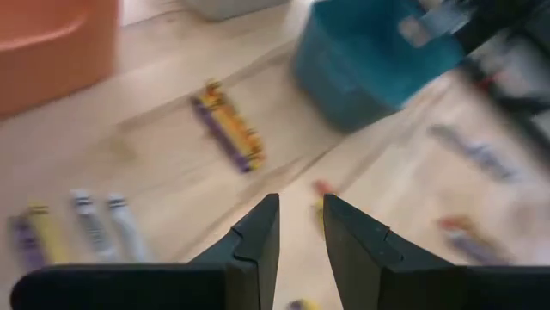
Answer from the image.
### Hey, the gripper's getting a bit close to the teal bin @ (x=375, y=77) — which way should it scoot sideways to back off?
left

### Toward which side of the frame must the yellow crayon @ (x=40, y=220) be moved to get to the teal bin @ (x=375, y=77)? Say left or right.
right

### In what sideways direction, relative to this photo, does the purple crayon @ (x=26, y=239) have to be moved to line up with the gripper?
right

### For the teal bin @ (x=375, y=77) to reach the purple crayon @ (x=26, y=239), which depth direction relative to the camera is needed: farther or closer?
closer

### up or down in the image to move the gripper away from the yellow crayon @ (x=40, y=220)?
up

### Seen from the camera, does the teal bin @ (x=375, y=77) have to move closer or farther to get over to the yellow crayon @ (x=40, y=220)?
closer

